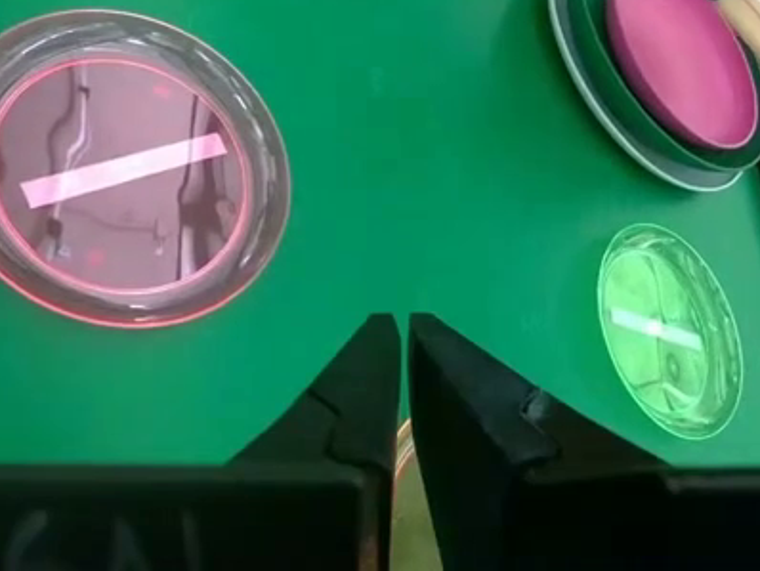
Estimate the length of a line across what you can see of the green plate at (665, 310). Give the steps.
Actual span ≈ 16.0 cm
Edge pixels: (635, 225), (705, 437)
Span in the image = √((705 - 635)² + (437 - 225)²) = 223 px
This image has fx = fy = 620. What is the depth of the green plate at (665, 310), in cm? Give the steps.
Distance from the camera = focal length · actual span / span in the image = 620 · 16.0 / 223 = 44.5 cm
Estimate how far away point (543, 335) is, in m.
0.400
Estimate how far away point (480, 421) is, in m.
0.067
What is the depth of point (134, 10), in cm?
32.8
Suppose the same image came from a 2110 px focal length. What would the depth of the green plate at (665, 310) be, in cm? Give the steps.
Distance from the camera = focal length · actual span / span in the image = 2110 · 16.0 / 223 = 151.4 cm
